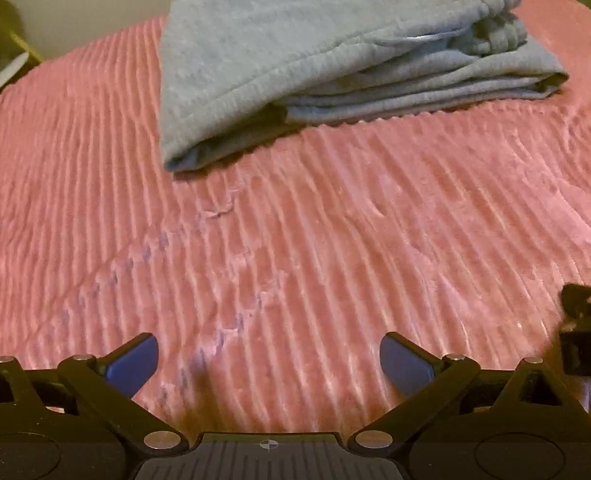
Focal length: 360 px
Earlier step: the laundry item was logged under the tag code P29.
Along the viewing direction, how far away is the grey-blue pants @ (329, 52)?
20.3 cm

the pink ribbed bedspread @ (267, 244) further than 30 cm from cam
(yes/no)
no

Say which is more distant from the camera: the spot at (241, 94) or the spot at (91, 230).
the spot at (91, 230)

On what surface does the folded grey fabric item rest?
The folded grey fabric item rests on a pink ribbed cloth.

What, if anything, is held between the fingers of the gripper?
Nothing

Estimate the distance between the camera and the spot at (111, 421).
6.1 cm

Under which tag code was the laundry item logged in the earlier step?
Tag code P29

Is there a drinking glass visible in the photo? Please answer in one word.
No

